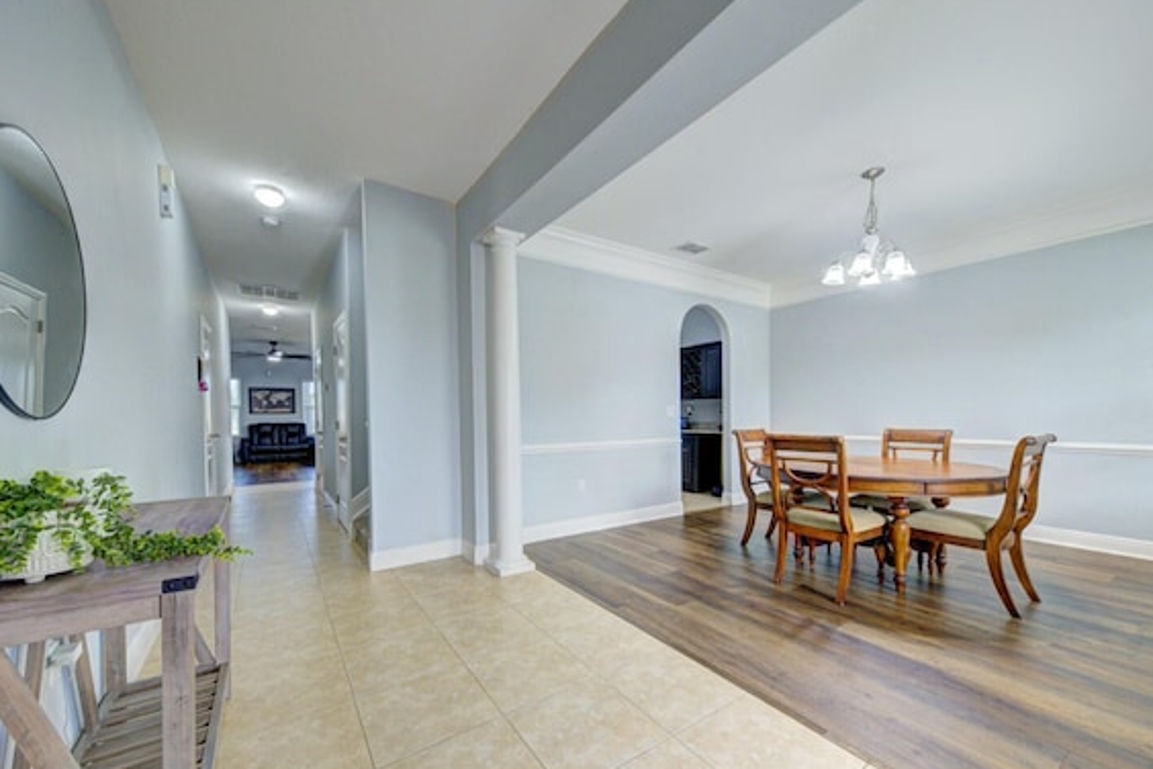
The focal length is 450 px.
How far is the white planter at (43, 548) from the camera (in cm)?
91.7
